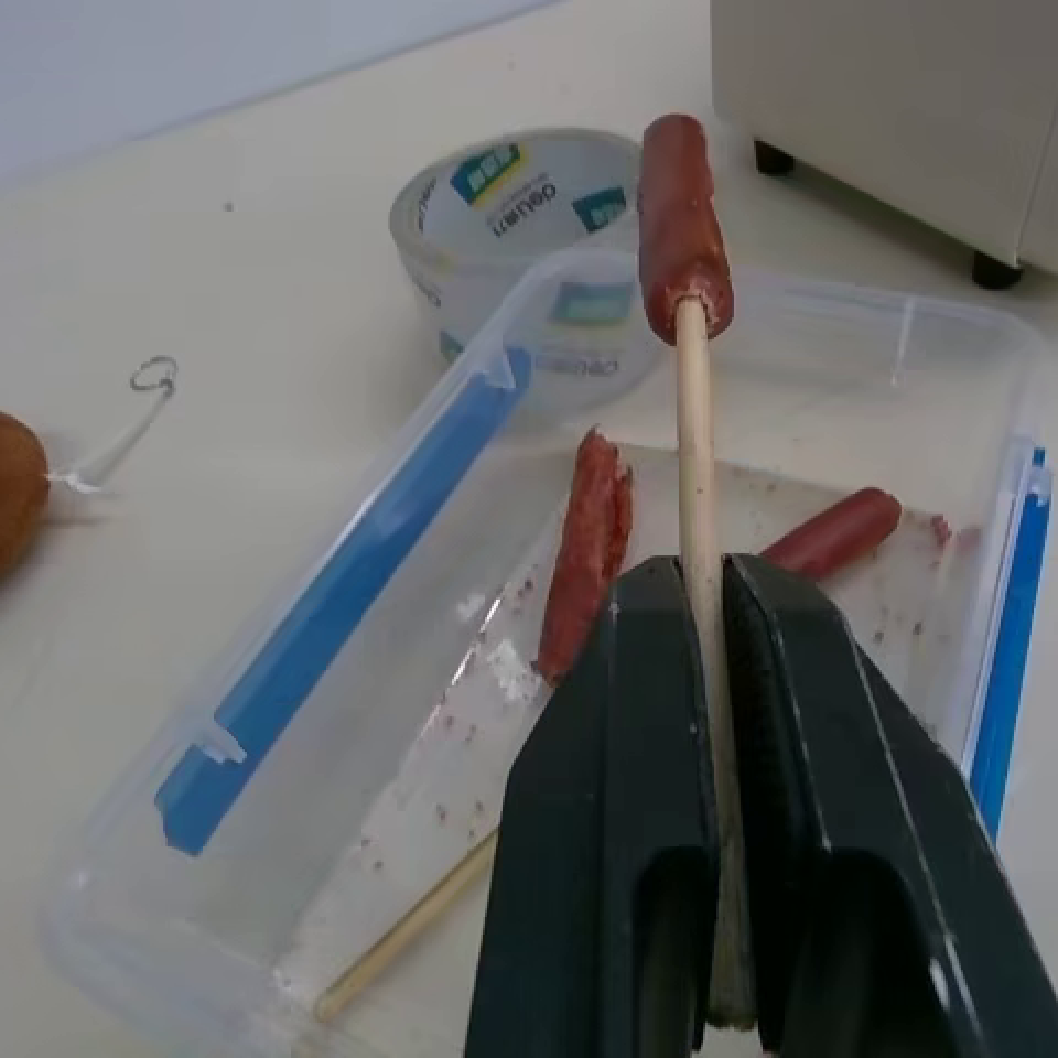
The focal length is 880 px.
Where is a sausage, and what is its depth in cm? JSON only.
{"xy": [679, 236], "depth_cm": 13.4}
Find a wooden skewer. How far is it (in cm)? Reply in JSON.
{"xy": [470, 871], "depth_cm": 19.9}
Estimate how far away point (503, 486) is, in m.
0.278
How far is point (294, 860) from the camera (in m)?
0.211
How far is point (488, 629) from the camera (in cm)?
24.5
